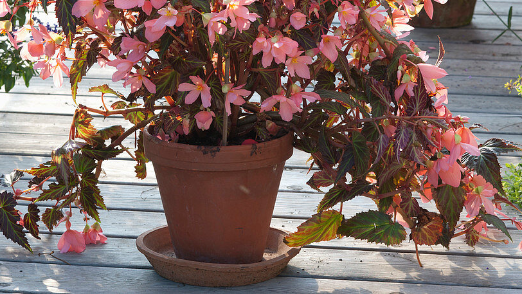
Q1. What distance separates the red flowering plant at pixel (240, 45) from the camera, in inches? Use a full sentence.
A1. The distance between the lens and the red flowering plant at pixel (240, 45) is 54.7 in.

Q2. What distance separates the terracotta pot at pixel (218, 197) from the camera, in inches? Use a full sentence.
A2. The distance between the lens and the terracotta pot at pixel (218, 197) is 57.7 in.

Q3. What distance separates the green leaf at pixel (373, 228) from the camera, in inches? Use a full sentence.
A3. The distance between the lens and the green leaf at pixel (373, 228) is 56.4 in.

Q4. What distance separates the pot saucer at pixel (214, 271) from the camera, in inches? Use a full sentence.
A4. The distance between the lens and the pot saucer at pixel (214, 271) is 58.9 in.

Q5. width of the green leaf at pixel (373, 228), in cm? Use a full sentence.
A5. The real width of the green leaf at pixel (373, 228) is roughly 4.1 cm.

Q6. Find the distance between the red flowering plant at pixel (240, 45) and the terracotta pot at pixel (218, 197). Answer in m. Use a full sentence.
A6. The estimated distance from the terracotta pot at pixel (218, 197) to the red flowering plant at pixel (240, 45) is 0.215 m.

